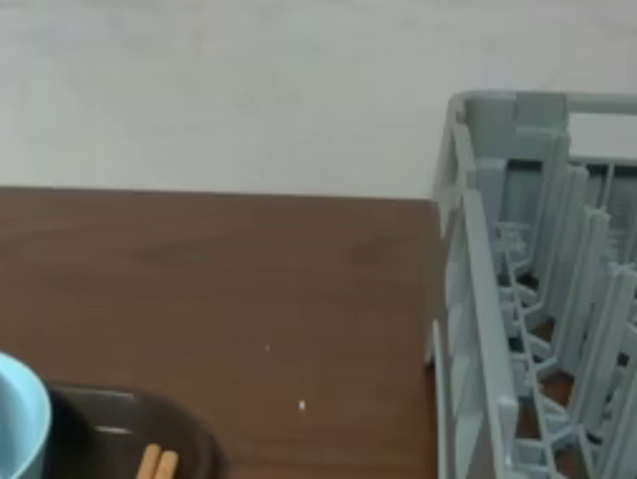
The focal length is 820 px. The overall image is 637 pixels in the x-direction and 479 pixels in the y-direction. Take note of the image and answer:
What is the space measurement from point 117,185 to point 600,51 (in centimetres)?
34.9

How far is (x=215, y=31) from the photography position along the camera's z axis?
0.573 meters

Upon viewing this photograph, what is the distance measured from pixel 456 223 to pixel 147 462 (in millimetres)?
178

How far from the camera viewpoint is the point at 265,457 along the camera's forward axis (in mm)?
362

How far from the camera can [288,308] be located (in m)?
0.480

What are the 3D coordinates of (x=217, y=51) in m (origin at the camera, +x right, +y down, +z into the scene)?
(-0.072, -0.130, 0.579)

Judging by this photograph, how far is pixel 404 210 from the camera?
608 mm

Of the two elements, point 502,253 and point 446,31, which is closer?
point 502,253

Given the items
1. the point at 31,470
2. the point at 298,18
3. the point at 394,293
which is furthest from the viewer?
the point at 298,18

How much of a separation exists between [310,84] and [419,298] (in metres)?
0.181

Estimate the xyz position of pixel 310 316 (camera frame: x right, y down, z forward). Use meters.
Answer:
(-0.005, 0.045, 0.473)

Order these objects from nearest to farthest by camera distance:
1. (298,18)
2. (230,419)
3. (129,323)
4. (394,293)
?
(230,419) < (129,323) < (394,293) < (298,18)

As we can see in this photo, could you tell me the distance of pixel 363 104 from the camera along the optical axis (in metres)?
0.591

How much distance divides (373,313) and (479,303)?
194 mm

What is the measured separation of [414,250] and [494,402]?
1.035 ft

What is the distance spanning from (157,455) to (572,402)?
183 mm

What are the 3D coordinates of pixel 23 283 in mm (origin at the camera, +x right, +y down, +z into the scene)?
(-184, 27, 493)

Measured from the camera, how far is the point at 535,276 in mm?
508

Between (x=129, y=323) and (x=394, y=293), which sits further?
(x=394, y=293)

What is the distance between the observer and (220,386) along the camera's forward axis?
407 mm

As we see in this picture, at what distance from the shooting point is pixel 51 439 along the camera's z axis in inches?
13.96

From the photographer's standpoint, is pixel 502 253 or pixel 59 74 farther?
pixel 59 74

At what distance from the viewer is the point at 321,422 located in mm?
387
